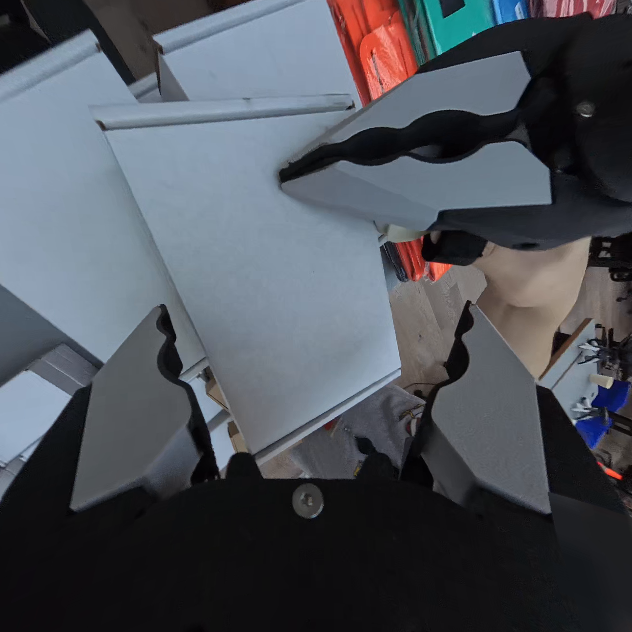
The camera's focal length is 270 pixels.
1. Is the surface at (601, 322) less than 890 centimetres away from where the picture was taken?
yes
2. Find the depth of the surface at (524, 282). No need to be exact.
14 centimetres
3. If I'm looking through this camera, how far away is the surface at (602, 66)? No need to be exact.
10 centimetres
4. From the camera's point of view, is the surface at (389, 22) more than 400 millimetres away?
yes
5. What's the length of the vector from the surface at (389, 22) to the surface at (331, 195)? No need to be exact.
77 centimetres
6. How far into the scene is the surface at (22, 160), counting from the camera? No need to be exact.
12 centimetres
